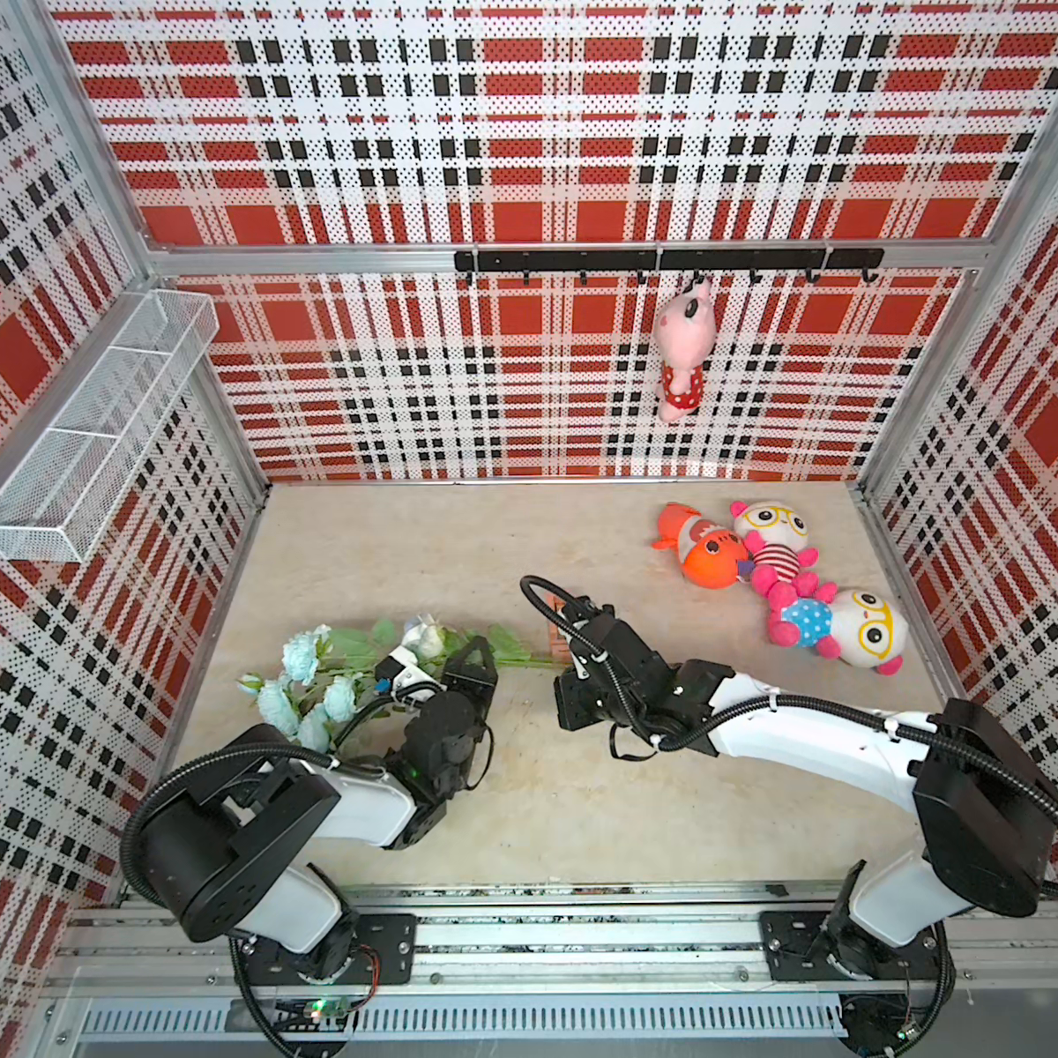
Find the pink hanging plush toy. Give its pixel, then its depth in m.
(685, 323), 0.916 m
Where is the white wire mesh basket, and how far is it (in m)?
(65, 490), 0.710 m
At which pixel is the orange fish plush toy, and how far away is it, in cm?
(711, 556), 101.3 cm
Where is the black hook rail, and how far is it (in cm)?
(813, 260), 90.0 cm
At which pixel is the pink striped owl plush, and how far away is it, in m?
(777, 537), 1.064 m
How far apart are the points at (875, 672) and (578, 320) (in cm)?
70.4
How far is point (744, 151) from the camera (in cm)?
82.4
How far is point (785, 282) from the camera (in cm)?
97.2
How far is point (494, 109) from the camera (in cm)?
78.5
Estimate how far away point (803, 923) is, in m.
0.761
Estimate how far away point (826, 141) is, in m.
0.818
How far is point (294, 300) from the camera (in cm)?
97.7
